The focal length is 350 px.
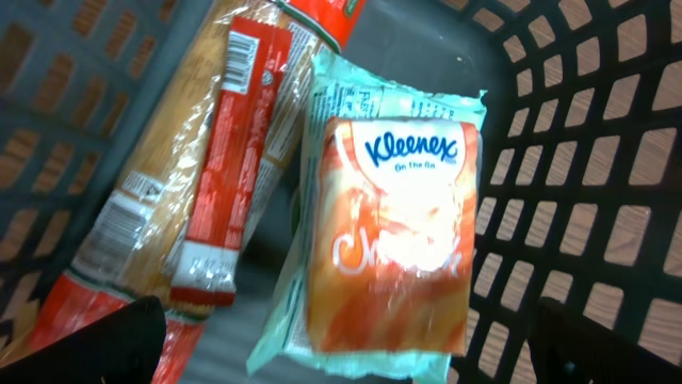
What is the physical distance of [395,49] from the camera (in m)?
0.247

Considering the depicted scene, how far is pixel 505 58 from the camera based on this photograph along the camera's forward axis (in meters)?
0.246

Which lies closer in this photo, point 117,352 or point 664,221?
point 117,352

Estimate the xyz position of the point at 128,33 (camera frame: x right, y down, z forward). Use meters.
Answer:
(-0.111, -0.083, 0.178)

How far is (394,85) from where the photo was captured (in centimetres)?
13.8

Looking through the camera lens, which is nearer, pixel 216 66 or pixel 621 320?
pixel 621 320

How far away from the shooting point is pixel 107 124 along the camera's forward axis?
0.623ft

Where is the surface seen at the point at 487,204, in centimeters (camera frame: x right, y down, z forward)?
(9.8, 0.7, 23.4)

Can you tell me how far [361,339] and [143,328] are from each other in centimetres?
5.9

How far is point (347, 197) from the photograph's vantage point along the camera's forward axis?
0.337 ft

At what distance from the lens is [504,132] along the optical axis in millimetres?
247

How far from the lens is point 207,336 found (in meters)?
0.225

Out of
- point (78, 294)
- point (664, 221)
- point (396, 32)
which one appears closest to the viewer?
point (664, 221)

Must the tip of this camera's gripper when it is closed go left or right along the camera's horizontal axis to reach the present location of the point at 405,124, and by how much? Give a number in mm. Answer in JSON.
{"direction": "right", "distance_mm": 20}

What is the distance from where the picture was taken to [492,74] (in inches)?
10.02

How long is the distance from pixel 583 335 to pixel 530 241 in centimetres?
13.1

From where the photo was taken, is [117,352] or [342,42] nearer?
[117,352]

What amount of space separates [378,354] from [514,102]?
0.691 ft

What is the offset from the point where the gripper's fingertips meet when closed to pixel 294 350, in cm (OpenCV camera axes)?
(-1.5, 2.0, 2.2)

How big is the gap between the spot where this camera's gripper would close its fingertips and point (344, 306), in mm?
7

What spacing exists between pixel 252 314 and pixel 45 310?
4.34 inches

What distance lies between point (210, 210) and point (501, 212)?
17.6cm

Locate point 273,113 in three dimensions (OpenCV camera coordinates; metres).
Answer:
(-0.039, -0.044, 0.193)

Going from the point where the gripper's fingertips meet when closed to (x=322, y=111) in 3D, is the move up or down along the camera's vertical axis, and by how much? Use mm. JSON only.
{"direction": "up", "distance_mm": 65}

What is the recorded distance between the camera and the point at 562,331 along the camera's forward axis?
7.8cm

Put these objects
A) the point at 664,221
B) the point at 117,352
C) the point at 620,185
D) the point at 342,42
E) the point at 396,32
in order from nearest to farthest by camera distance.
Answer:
the point at 117,352 < the point at 664,221 < the point at 620,185 < the point at 342,42 < the point at 396,32

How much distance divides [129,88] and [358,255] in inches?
6.89
